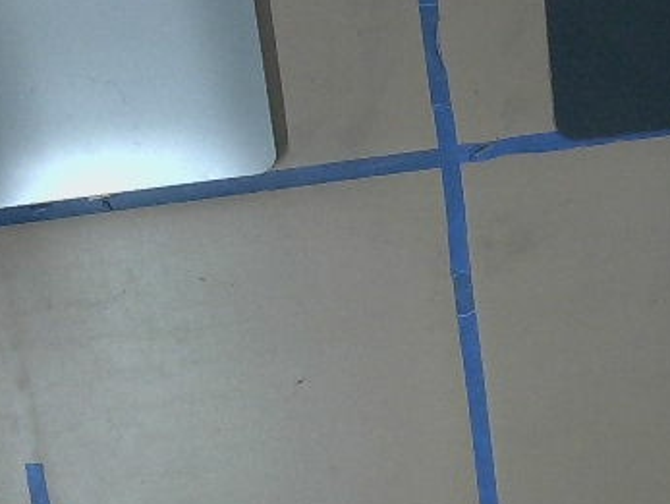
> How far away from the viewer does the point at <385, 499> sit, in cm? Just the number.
49.6
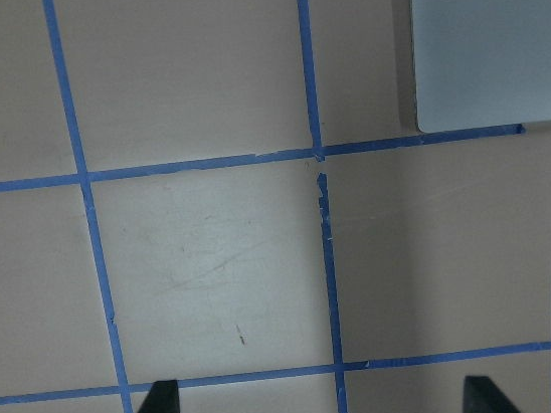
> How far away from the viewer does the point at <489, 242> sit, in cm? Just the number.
48.4
